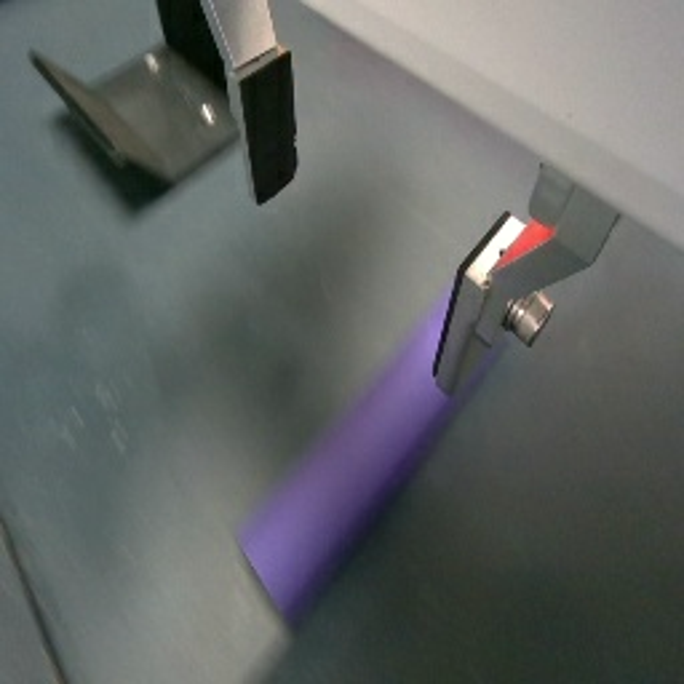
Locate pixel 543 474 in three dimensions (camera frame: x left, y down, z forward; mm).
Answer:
(-98, 47, 195)

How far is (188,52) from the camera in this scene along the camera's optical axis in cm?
33.0

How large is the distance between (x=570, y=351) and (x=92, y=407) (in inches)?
9.91

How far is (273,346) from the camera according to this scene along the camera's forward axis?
226 mm

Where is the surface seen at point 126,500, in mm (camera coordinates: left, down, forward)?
(95, 54, 189)

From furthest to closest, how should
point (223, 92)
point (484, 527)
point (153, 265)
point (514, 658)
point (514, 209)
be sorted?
point (223, 92) → point (514, 209) → point (153, 265) → point (484, 527) → point (514, 658)

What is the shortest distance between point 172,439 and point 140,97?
8.64 inches

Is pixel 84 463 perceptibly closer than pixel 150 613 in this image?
No

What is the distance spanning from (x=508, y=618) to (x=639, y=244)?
20.0 centimetres

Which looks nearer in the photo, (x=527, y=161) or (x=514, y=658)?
(x=514, y=658)

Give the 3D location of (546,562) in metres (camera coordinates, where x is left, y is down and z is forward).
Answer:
(-0.091, 0.071, 0.177)

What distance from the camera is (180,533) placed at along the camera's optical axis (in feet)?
0.600

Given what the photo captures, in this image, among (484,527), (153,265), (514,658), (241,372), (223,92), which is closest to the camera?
(514,658)

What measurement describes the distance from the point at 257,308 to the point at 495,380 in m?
0.132

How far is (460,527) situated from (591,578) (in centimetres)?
5.5

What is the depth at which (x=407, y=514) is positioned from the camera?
0.186 meters

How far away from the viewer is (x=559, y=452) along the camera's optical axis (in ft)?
0.654

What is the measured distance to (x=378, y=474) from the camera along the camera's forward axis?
168mm

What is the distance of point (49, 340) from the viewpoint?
0.227m

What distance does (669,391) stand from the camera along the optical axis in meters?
0.214

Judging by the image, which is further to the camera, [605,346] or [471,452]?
[605,346]

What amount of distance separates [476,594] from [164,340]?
0.591 ft

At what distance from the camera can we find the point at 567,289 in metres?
0.244
